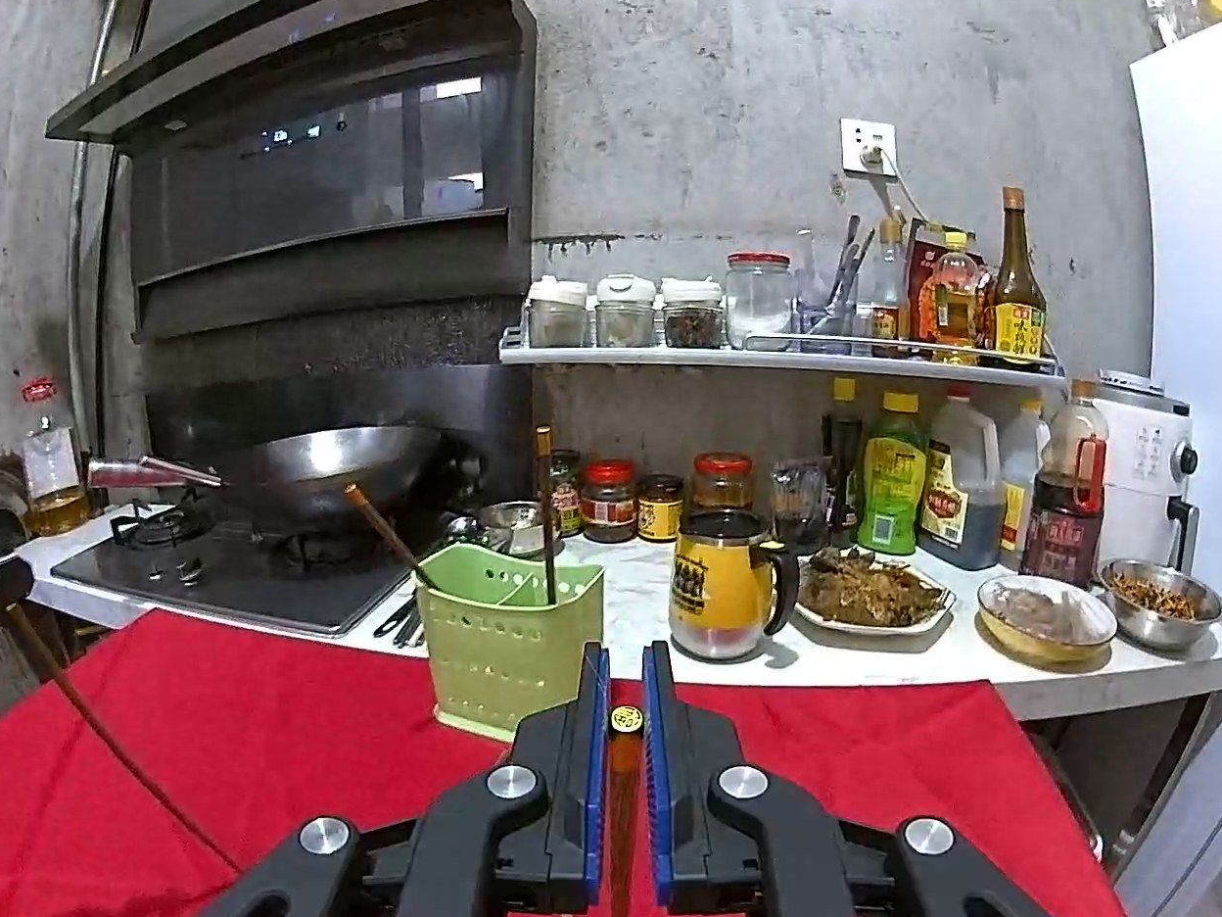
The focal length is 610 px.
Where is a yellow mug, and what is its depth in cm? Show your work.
Position in the image: (731, 586)
Edge pixels: (729, 658), (740, 509)
Size in the image = √((740 - 729)² + (658 - 509)²) = 149 px
Physical size ≈ 14.5 cm
Distance = focal length × physical size / size in the image = 610 × 14.5 / 149 = 59.4 cm
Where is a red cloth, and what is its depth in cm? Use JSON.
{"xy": [340, 745], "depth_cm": 43.2}
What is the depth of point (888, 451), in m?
0.804
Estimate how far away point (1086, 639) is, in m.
0.492
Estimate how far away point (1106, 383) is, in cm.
61.9
